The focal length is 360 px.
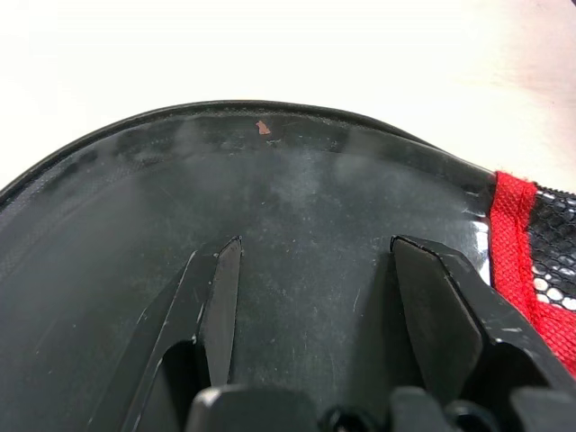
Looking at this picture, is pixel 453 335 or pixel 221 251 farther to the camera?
pixel 221 251

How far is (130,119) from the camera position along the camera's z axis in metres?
0.14

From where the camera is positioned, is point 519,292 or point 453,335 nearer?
point 453,335

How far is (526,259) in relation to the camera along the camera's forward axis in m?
0.10

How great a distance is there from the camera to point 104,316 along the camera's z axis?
10.2 centimetres

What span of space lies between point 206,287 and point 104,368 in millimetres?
48

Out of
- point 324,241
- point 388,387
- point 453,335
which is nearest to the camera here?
point 453,335

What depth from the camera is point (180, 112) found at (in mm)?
146

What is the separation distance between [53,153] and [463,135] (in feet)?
0.54

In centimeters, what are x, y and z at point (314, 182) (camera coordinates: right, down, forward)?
(1.0, -1.3, 12.8)

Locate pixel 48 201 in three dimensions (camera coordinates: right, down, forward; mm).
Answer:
(-84, -6, 123)

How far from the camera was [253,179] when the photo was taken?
0.427ft

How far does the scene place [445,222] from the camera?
114mm

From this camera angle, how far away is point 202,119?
0.14 meters

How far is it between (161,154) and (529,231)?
5.14 inches

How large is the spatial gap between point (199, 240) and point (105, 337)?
0.04 metres

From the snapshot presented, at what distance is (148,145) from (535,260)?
13.9cm

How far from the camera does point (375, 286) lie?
0.345 ft

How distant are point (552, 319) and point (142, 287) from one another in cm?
11.6

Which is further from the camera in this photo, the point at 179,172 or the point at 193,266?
the point at 179,172

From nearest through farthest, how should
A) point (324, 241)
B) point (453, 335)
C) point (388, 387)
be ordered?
point (453, 335), point (388, 387), point (324, 241)

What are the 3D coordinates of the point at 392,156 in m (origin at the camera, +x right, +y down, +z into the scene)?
(0.039, -0.023, 0.130)

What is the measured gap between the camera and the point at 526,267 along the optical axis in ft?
0.34
